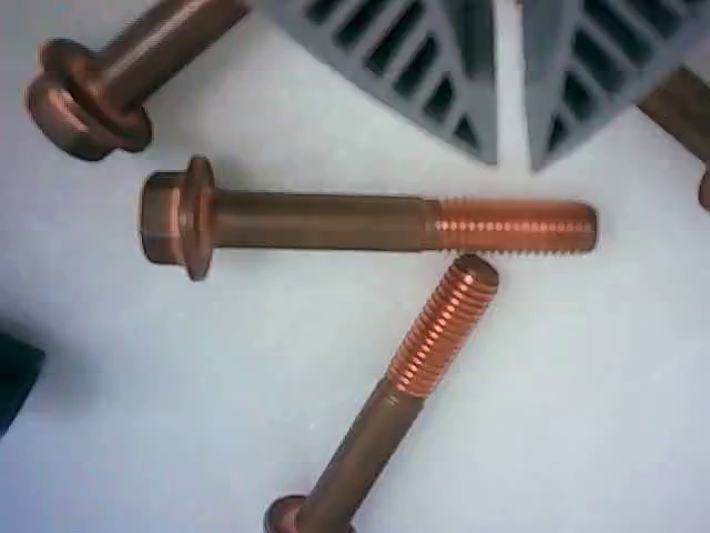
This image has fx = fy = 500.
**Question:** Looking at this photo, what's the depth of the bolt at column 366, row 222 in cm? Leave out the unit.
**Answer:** 18

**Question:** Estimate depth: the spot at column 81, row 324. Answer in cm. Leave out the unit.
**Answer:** 19

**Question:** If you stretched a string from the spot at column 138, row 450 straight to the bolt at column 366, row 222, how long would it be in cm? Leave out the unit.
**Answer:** 12

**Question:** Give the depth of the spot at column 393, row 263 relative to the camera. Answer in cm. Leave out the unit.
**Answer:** 20

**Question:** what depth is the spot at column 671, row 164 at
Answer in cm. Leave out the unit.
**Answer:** 19

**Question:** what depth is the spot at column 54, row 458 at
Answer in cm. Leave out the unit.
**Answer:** 19

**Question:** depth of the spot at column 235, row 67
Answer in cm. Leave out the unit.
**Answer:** 20

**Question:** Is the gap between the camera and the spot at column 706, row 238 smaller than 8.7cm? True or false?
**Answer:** False

